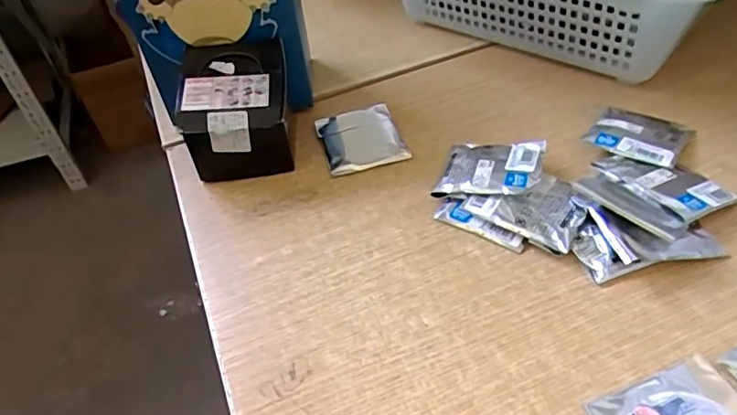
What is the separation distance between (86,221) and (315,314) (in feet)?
5.15

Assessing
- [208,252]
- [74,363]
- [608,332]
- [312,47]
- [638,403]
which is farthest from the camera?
[74,363]

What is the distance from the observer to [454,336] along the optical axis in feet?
1.06

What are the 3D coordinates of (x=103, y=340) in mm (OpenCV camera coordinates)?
(-605, 304, 1223)

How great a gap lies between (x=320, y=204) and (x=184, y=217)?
110 millimetres

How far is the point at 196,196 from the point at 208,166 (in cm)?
2.6

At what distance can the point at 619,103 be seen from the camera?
475mm

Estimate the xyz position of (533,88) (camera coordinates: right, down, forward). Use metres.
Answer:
(0.156, -0.113, 0.508)

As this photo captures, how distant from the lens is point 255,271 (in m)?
0.38

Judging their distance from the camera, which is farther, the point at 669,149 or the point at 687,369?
the point at 669,149

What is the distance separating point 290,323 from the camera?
0.34m

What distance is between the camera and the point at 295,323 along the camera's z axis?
0.34 metres

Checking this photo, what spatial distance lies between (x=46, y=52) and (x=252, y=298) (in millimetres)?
2037

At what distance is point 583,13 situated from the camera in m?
0.47

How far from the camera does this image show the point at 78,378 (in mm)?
1166

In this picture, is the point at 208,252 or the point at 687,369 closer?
the point at 687,369

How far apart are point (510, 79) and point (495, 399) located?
0.33 meters

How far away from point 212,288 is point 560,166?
28.1 cm

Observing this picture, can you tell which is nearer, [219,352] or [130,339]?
[219,352]

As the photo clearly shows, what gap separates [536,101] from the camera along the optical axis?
494 millimetres

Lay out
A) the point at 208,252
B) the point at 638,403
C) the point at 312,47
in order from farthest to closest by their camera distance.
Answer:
1. the point at 312,47
2. the point at 208,252
3. the point at 638,403

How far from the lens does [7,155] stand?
1.48m

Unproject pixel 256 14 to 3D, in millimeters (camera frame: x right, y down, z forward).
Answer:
(-93, -161, 446)
